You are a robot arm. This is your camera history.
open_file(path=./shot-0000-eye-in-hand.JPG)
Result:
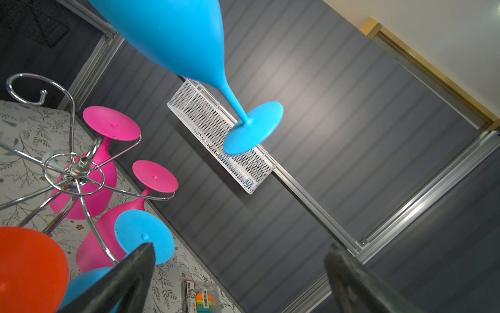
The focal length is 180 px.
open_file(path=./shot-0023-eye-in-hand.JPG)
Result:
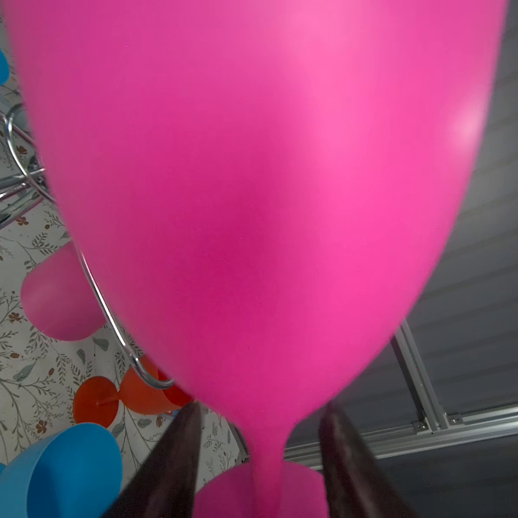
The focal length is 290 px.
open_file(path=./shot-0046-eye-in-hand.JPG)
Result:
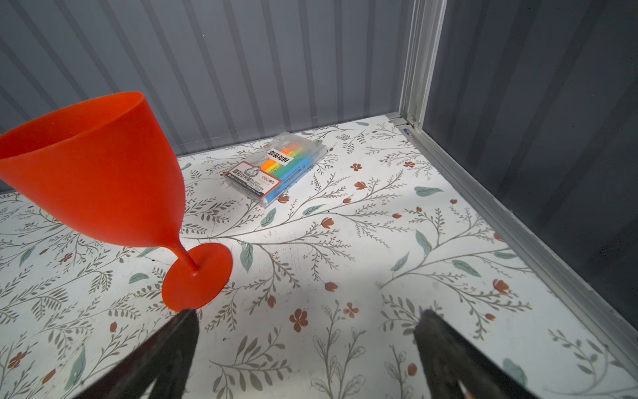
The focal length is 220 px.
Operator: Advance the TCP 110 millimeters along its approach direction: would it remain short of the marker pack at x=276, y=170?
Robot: Yes.
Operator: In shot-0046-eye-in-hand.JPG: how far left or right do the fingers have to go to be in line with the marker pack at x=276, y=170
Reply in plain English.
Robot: 42 millimeters to the left to line up with the marker pack at x=276, y=170.
